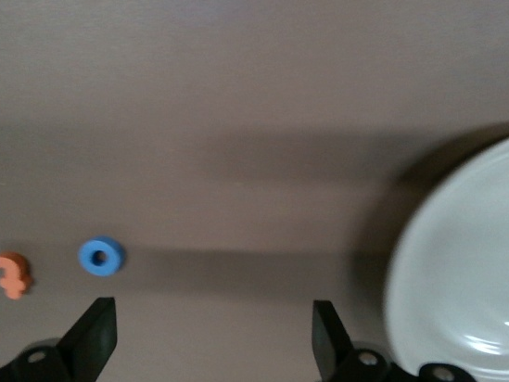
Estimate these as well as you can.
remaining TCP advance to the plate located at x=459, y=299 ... 61 millimeters
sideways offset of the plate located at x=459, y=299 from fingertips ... right by 152 millimeters
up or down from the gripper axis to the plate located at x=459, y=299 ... down
